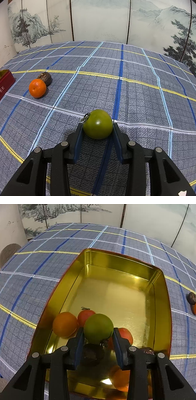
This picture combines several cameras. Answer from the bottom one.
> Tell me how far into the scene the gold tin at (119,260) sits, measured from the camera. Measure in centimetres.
It's 18.8 centimetres away.
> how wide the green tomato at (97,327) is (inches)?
Approximately 1.4 inches.
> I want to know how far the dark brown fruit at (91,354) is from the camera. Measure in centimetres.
I'd say 11.4 centimetres.
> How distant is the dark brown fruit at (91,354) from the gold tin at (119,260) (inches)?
My estimate is 7.2 inches.
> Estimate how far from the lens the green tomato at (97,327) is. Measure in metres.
Depth: 0.100 metres.
